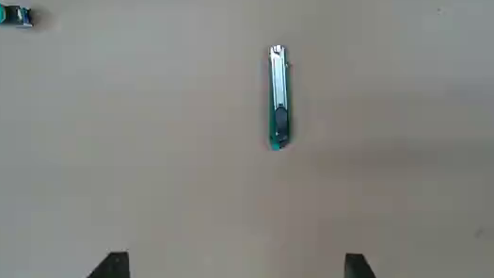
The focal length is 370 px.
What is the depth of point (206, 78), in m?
0.616
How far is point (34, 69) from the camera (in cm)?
62.5
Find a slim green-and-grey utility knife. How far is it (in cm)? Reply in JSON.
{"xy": [278, 64], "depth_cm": 59.7}
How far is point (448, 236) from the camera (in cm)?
65.3
